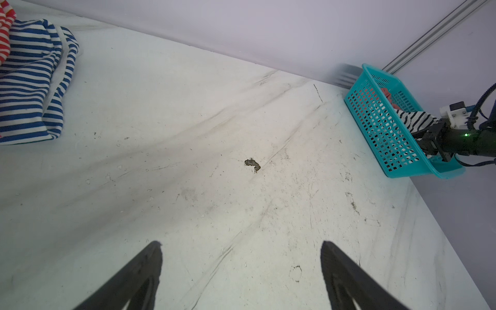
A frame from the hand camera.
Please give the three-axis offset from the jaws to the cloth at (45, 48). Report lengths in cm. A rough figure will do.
Relative to the jaws and in their own frame, the cloth at (45, 48) is 26 centimetres to the left, 10 centimetres up and 20 centimetres forward.
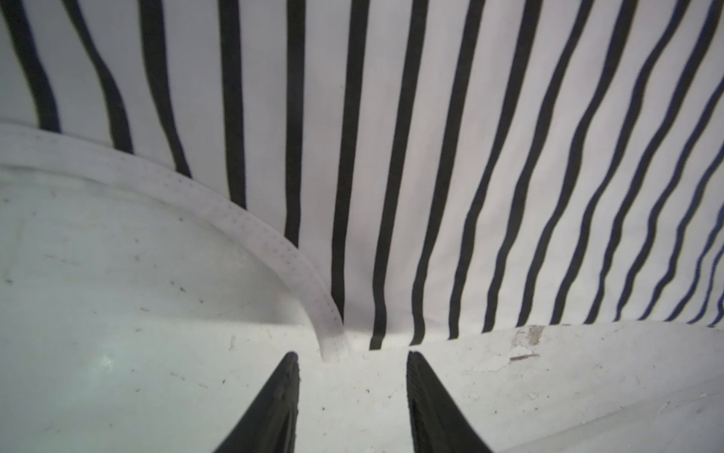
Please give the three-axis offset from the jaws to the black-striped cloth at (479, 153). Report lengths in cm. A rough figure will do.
Relative to the jaws and in their own frame, the black-striped cloth at (479, 153) is 5 centimetres to the right, 7 centimetres up and 4 centimetres forward.
